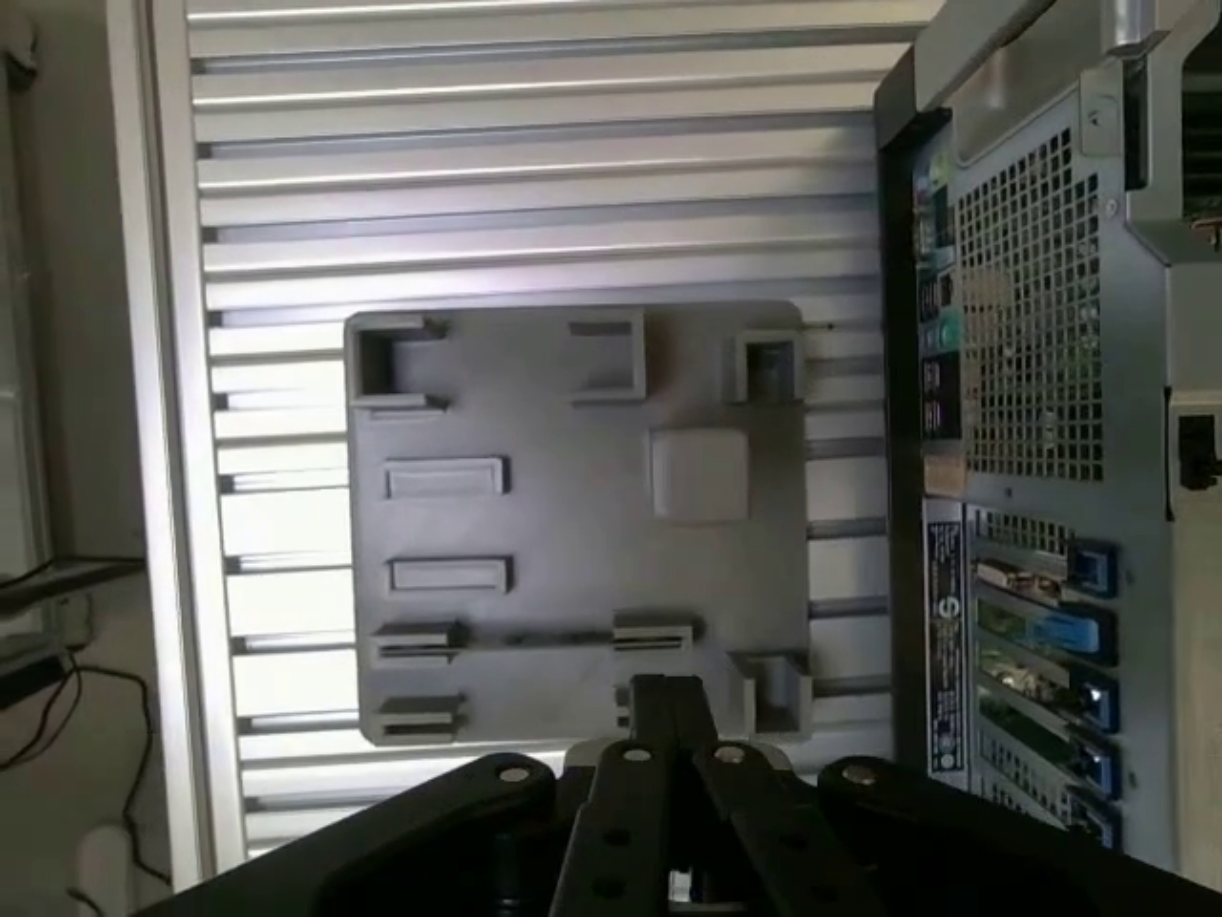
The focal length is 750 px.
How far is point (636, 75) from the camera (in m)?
0.363
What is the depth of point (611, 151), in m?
0.363
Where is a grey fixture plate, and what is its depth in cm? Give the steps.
Position in the image: (579, 511)
Endpoints: (354, 529), (804, 517)
Size in the image = √((804 − 354)² + (529 − 517)²) = 450 px
Real size ≈ 21.5 cm
Depth = focal length × real size ÷ size in the image = 750 × 21.5 ÷ 450 = 35.8 cm
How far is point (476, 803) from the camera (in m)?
0.093
